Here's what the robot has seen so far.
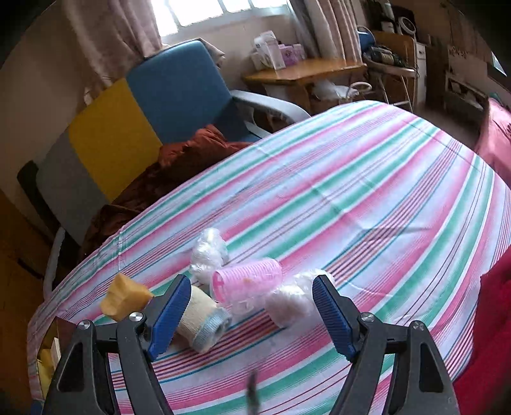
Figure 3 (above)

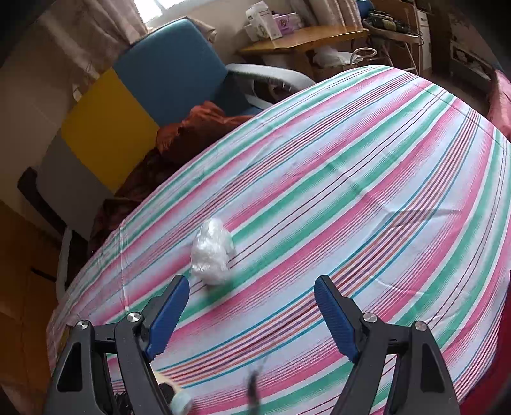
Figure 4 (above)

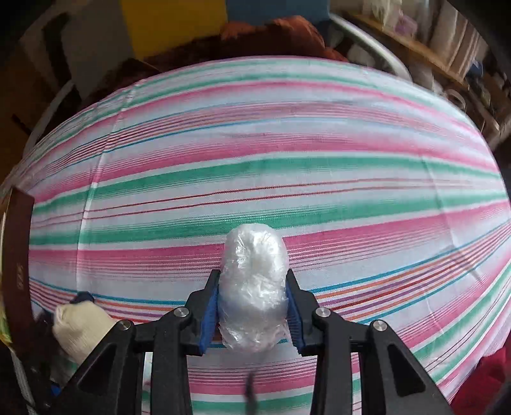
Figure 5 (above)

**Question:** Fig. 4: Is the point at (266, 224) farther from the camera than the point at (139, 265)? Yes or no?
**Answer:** no

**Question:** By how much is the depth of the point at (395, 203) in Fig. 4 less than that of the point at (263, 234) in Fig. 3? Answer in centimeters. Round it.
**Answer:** 9 cm

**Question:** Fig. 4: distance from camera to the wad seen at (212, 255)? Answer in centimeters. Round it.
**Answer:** 19 cm

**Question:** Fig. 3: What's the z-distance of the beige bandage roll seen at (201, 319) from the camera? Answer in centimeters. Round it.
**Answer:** 17 cm

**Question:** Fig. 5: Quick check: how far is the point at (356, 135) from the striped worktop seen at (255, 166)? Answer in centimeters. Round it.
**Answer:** 11 cm

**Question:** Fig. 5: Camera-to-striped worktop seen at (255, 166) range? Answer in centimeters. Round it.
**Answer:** 15 cm

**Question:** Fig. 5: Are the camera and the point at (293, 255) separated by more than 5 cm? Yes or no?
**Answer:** yes

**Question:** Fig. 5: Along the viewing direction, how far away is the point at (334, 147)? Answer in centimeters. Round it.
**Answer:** 15 cm

